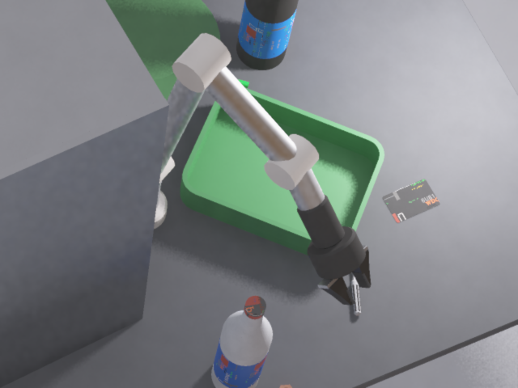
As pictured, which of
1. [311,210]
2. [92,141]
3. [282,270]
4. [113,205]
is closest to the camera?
[92,141]

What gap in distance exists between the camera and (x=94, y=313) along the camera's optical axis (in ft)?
7.826

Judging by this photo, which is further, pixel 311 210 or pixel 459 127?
pixel 459 127

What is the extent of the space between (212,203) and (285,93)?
281 mm

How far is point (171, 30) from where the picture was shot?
2.765 metres

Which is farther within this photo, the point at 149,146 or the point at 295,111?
the point at 295,111

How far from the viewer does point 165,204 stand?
2584mm

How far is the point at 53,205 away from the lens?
1.964 m

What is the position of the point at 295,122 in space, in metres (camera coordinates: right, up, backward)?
(0.062, 0.123, -2.688)

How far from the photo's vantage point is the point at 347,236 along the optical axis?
89.50 inches

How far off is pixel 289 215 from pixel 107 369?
1.337 feet

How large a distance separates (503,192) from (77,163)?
103.0cm

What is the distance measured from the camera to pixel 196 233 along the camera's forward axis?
2605 millimetres

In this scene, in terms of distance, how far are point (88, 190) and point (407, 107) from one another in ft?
3.018

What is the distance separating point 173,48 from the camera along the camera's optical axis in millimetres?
2750

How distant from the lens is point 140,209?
6.978ft

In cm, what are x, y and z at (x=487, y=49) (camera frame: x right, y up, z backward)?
(41.1, 26.0, -282.6)
